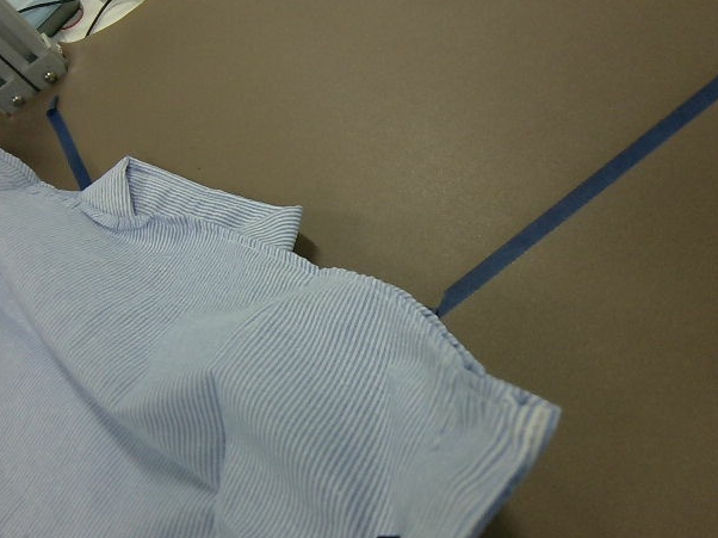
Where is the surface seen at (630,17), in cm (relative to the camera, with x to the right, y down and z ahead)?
(15.4, -14.3, 31.2)

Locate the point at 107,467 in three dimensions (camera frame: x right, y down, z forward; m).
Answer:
(-0.126, 0.099, 0.275)

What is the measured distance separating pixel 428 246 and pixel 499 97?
0.102 meters

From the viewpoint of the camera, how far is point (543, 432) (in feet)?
0.541

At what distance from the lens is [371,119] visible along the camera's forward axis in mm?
339

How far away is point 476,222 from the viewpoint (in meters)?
0.284

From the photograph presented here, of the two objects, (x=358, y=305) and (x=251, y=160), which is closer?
(x=358, y=305)

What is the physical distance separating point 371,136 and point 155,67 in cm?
21.1

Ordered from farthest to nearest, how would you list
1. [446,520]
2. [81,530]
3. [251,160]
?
[251,160]
[81,530]
[446,520]

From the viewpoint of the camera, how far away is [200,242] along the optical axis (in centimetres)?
32.6

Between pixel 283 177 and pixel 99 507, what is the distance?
0.669ft

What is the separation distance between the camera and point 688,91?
279mm

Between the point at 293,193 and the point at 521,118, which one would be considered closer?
the point at 521,118

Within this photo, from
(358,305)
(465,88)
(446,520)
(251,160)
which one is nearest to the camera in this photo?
(446,520)

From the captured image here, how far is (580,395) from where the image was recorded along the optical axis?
9.16 inches

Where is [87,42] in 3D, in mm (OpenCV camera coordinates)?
(-234, -196, 477)

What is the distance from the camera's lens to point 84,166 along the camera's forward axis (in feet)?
1.339

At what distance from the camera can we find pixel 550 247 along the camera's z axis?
26.5 centimetres

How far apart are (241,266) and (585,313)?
17.8 cm

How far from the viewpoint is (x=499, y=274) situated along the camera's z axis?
0.875ft

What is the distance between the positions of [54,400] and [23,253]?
88 millimetres

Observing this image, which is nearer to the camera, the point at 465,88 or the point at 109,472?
the point at 109,472

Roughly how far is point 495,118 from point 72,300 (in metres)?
0.255
